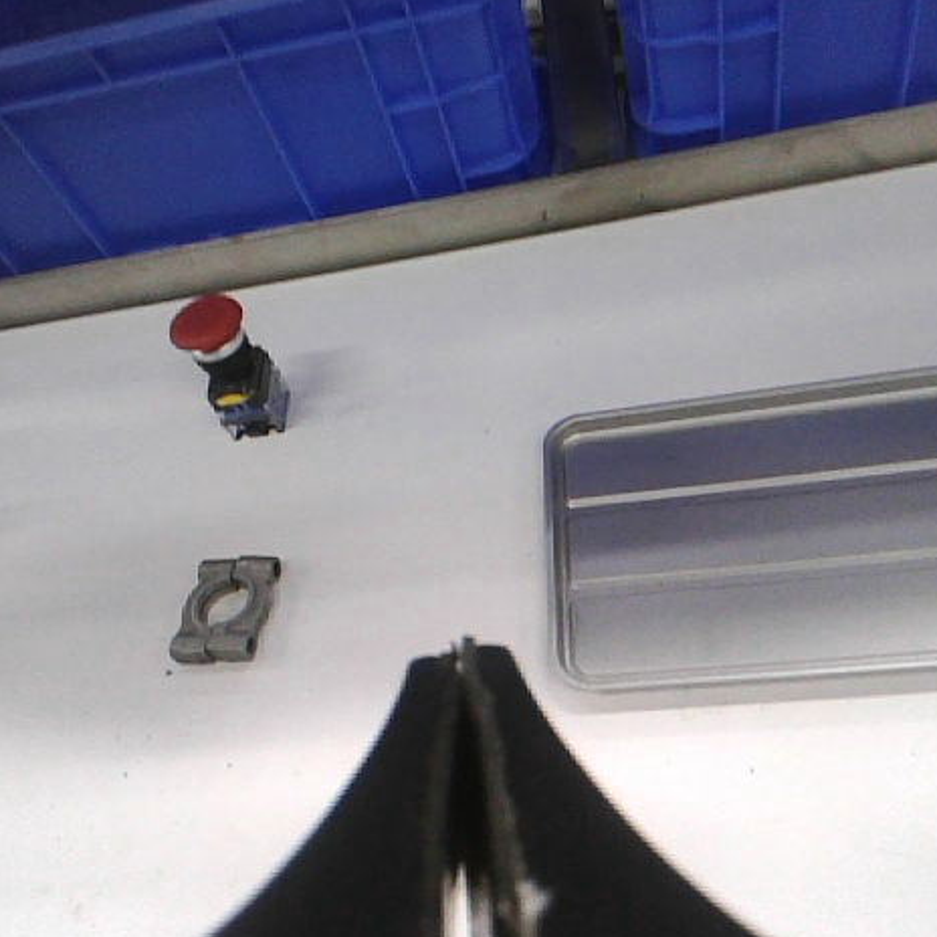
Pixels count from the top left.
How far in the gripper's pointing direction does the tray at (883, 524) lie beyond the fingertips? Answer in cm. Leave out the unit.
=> 27.5
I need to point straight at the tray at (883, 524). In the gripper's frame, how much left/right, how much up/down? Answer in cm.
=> right 17.4, then down 9.8
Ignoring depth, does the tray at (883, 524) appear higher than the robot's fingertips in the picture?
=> yes
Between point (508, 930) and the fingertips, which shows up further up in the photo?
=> the fingertips
